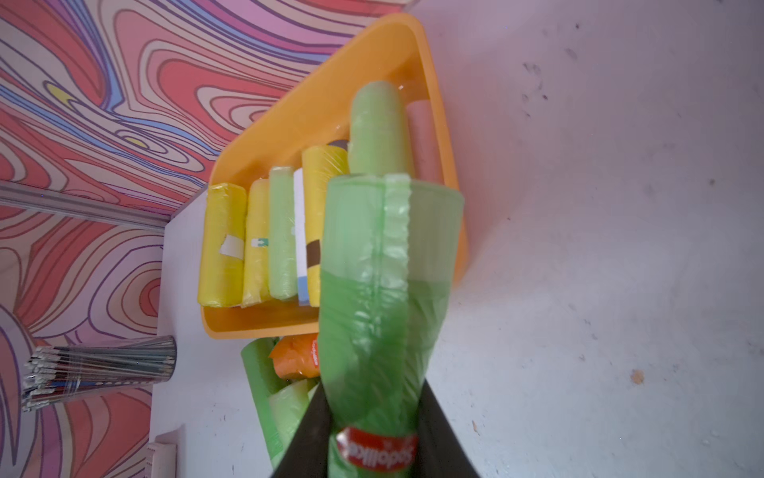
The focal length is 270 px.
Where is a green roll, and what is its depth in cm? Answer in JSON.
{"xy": [380, 155], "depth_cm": 19.8}
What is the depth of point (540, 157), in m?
0.22
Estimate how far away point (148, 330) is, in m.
0.65
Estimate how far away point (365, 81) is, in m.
0.29
